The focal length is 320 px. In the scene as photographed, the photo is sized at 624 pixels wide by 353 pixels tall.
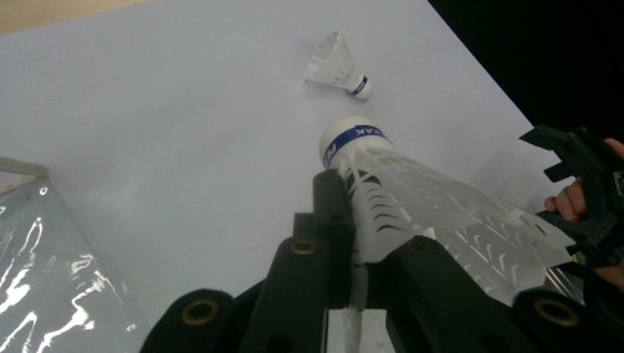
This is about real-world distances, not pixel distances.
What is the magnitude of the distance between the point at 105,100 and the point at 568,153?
45.5 centimetres

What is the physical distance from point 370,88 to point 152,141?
0.239 m

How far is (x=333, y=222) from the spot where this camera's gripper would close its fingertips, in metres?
0.033

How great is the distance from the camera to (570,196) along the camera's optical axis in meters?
0.337

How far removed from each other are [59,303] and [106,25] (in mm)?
254

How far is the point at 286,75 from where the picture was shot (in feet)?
1.192

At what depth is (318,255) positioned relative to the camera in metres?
0.071

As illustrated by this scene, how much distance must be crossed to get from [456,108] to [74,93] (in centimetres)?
44.4

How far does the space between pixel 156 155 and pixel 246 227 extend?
0.341 ft

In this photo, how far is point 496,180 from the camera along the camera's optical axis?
42.5 cm

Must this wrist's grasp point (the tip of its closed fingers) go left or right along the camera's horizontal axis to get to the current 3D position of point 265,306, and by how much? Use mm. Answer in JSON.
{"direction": "left", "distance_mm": 18}

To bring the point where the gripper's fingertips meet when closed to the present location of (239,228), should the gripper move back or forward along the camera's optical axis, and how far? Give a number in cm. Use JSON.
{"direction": "forward", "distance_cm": 17.8}

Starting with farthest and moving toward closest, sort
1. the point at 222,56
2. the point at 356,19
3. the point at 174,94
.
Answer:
the point at 356,19, the point at 222,56, the point at 174,94

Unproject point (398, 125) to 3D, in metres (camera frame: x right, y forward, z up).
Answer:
(0.107, 0.397, 0.063)

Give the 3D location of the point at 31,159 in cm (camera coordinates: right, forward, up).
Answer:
(-22.5, 25.3, 1.4)

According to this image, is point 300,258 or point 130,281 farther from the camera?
point 130,281

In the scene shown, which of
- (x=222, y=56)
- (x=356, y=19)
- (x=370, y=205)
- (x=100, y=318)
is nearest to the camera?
(x=370, y=205)

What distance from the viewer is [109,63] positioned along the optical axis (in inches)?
11.75

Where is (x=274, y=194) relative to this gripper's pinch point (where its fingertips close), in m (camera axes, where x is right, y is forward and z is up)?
(-0.047, 0.200, -0.011)

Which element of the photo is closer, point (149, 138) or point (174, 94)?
point (149, 138)

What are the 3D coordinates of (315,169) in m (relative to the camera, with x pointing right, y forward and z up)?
(0.003, 0.338, 0.007)

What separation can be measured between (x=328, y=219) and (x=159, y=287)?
0.229 m

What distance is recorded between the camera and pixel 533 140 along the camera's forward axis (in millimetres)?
330

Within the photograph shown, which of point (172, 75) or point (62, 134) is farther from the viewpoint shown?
point (172, 75)

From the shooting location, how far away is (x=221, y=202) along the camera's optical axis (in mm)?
294

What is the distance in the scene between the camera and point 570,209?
0.334 m

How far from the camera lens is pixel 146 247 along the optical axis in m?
0.261
